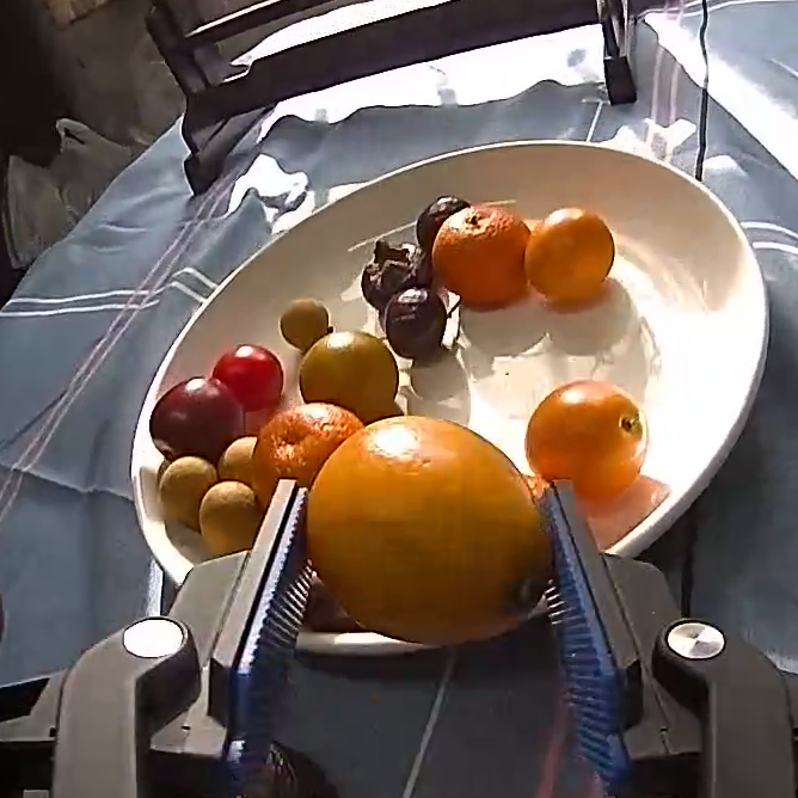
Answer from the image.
Comparing closeness to the camera, which of these claims is a mistake: the tangerine located at x=479, y=249 is nearer or the orange located at x=425, y=528 is nearer?
the tangerine is nearer
Which of the tangerine located at x=479, y=249 or the orange located at x=425, y=528 could a straight wire from the camera reach using the shorter length?
the orange
In a top-bottom mirrored copy of this photo, which side shows the white plate located at x=677, y=329, left or right?
right
Turning the camera which way, left or right, would fail to move the white plate located at x=677, y=329 toward the centre of the frame?
left
